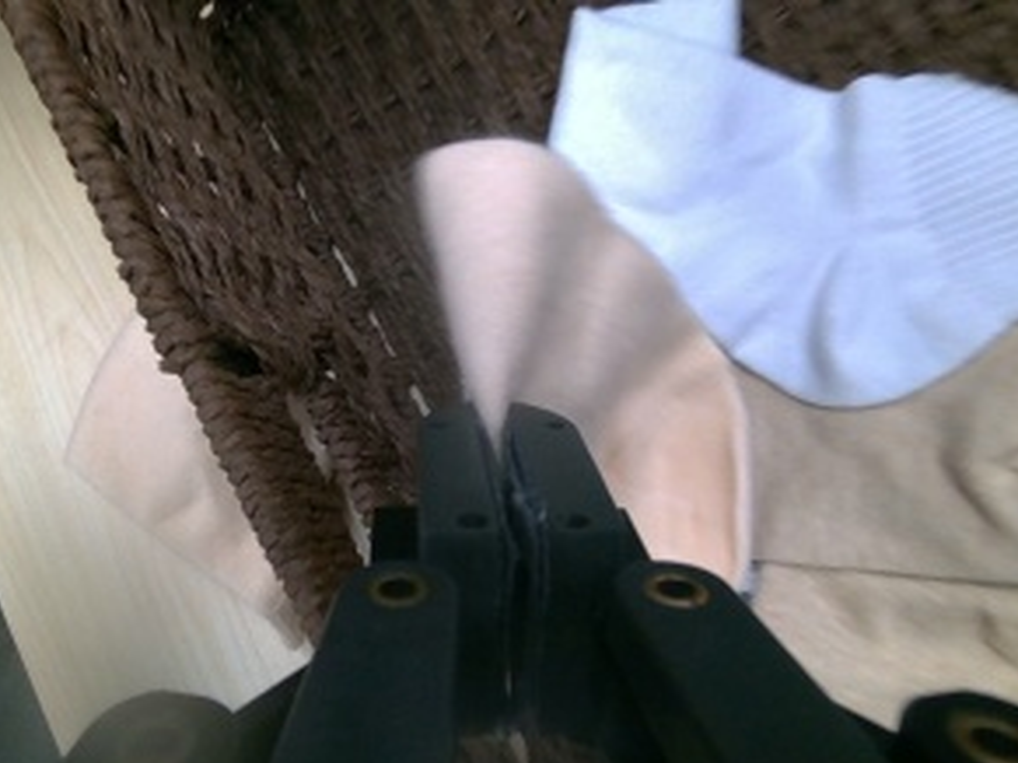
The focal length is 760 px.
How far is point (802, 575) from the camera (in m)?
0.19
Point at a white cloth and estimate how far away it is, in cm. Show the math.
Position in the image: (893, 215)
Edge pixels: (793, 392), (893, 78)
Size in the image = √((893 − 793)² + (392 − 78)²) = 330 px
Real size ≈ 8.3 cm
Depth = focal length × real size / size in the image = 760 × 8.3 / 330 = 19.1 cm
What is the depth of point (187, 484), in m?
0.23
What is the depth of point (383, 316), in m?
0.24
